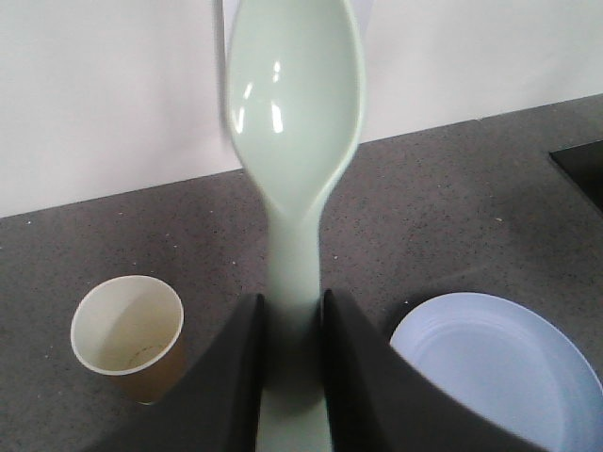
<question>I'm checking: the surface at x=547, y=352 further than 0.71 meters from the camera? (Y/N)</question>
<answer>N</answer>
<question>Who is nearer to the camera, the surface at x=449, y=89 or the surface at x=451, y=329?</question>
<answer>the surface at x=451, y=329</answer>
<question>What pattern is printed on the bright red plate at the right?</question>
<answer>The plate at the right is pale blue-lavender, not red, and it has no visible printed pattern.</answer>
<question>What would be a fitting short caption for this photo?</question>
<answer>Pale spoon held above a dark tabletop</answer>
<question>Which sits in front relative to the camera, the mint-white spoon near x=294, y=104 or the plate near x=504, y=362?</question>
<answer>the mint-white spoon</answer>
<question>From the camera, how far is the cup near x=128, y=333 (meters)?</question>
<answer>around 0.445 meters</answer>
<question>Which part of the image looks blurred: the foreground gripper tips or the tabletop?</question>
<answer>The foreground gripper tips</answer>
